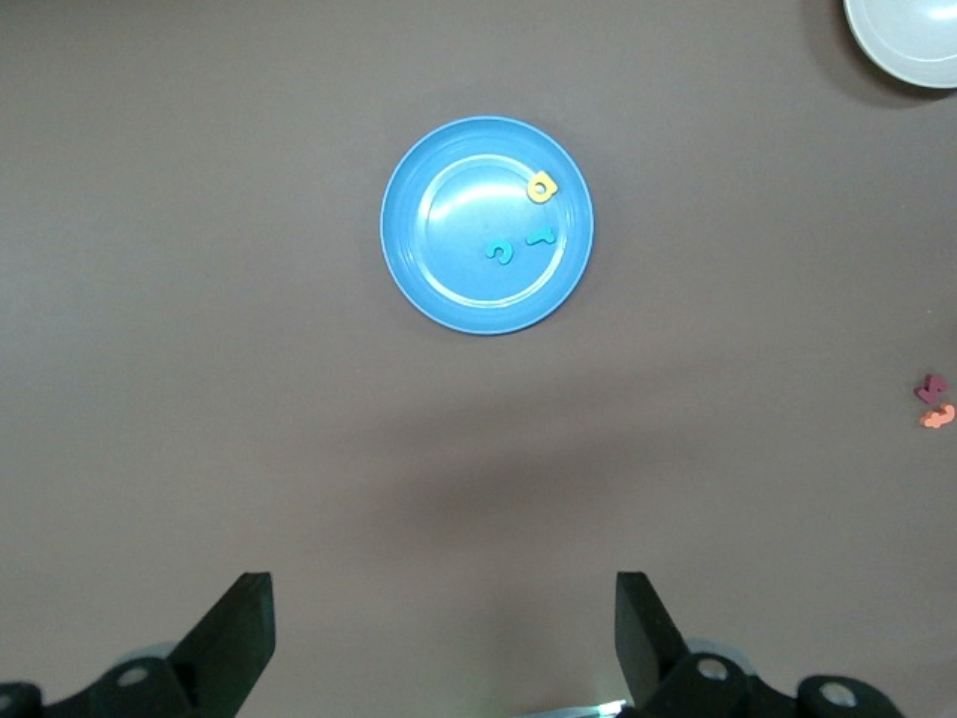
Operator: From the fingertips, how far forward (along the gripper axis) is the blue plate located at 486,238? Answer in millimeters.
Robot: 404 millimeters.
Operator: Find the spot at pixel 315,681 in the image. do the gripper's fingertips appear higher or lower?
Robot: Higher.
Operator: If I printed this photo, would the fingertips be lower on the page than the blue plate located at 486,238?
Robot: Yes.
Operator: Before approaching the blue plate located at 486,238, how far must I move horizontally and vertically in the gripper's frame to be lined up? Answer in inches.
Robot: 0.5 inches right, 5.8 inches up.
